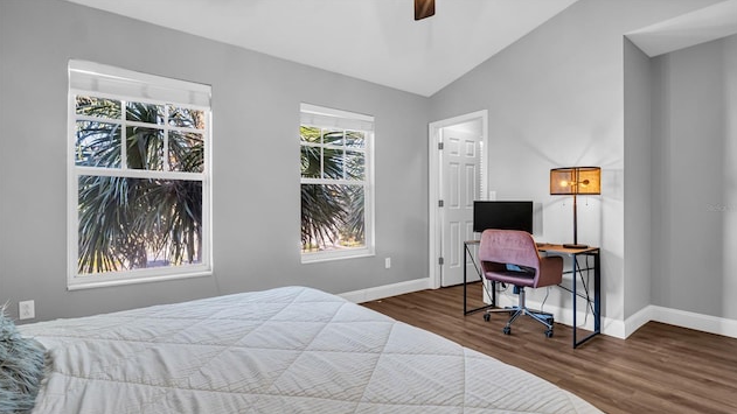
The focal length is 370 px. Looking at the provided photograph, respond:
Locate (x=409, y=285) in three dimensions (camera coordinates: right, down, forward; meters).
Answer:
(0.50, 0.96, 4.53)

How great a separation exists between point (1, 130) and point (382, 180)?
3155mm

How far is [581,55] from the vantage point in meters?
3.26

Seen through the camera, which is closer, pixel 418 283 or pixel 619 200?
pixel 619 200

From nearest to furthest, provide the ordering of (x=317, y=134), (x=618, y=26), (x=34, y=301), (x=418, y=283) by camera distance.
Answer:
(x=34, y=301), (x=618, y=26), (x=317, y=134), (x=418, y=283)

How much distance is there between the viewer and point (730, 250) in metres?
3.06

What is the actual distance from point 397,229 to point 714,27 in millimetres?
3302

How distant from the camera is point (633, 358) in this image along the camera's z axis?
260cm

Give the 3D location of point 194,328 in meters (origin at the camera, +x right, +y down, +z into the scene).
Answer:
(-0.65, 0.45, 1.38)

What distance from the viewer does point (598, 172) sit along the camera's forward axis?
2.94 metres

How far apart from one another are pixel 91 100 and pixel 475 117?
3537mm

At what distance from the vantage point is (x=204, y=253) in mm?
3172

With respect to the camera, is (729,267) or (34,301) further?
(729,267)

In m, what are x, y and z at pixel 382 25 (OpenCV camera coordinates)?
(0.13, -1.65, 3.35)

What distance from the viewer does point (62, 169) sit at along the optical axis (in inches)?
99.7

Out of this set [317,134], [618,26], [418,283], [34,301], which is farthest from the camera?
[418,283]

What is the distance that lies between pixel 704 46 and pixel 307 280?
13.6 ft

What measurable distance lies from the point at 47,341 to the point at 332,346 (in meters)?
0.97

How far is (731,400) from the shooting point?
2.04 m

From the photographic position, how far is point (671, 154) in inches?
133

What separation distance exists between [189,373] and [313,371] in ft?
1.14

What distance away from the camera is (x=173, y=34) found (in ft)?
9.65

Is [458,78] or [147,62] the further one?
[458,78]
